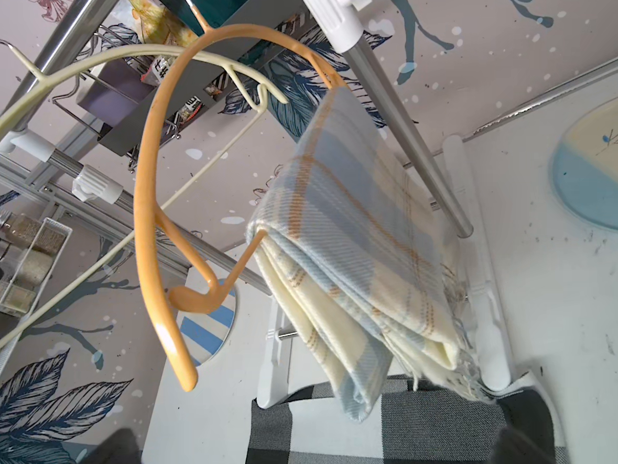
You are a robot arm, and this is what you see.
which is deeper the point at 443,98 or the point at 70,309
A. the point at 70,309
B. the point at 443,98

A

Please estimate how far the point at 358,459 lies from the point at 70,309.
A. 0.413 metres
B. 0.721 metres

B

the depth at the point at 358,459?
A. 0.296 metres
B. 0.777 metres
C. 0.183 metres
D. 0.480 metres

D

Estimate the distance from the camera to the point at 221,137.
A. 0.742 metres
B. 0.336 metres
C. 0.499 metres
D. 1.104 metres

A

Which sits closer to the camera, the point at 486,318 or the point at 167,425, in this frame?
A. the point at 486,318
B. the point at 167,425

A

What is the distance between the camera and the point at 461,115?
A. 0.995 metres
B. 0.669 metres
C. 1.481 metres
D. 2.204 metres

B

